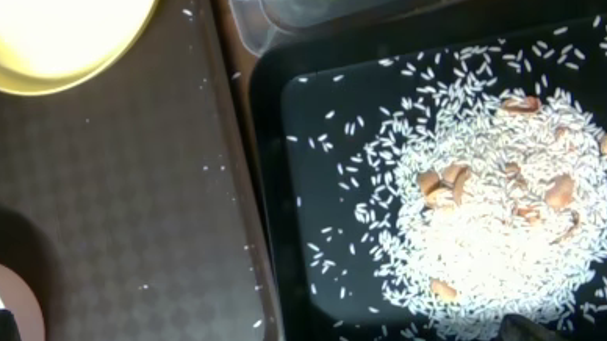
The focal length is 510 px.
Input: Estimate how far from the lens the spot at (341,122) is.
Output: Estimated at 310 mm.
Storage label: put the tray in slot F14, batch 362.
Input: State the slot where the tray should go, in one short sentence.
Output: The tray should go in slot F14.
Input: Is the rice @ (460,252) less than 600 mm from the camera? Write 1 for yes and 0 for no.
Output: 1
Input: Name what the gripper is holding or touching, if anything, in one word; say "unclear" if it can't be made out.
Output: Unclear
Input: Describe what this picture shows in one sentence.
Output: A black tray holds a pile of scattered white rice grains mixed with some brown pieces, next to a dark brown surface with a few stray grains and part of a yellow round object.
